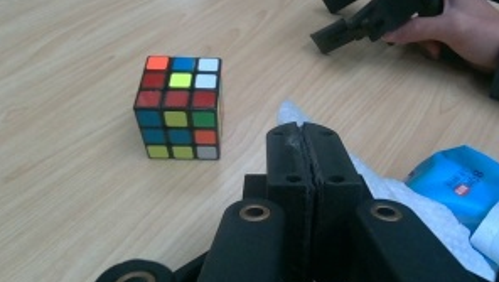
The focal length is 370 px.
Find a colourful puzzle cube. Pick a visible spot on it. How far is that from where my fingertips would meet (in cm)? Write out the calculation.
Where the fingertips would meet: at (295, 166), depth ≈ 11.4 cm
Colourful puzzle cube: at (176, 107), depth ≈ 24.5 cm
Forward = object depth - fingertip depth = 24.5 - 11.4 = 13.1 cm
Right of the fingertips ≈ -6.9 cm
Down from the fingertips ≈ -3.1 cm
Distance = √(forward² + right² + down²) = √(13.1² + (-6.9)² + (-3.1)²) = 15.1 cm
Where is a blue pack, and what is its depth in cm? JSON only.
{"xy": [462, 179], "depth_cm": 21.1}
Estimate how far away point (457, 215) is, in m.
0.197
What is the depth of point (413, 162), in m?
0.298
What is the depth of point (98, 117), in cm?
30.9
